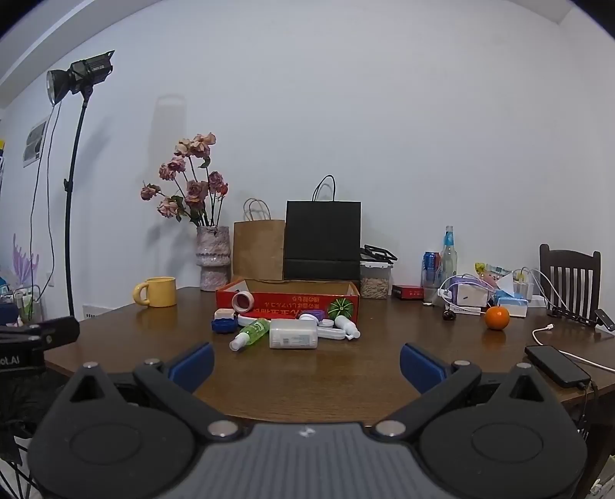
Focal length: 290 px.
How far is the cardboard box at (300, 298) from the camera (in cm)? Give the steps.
True span ≈ 33.0 cm
Opposite edges: (215, 292), (358, 302)
Span in pixels = √((358 − 215)² + (302 − 292)²) = 143 px
Distance from the camera = focal length × true span ÷ span in pixels = 290 × 33.0 ÷ 143 = 66.9 cm
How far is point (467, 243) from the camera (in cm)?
99.1
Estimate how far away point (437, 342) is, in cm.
51.7
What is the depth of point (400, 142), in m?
0.978
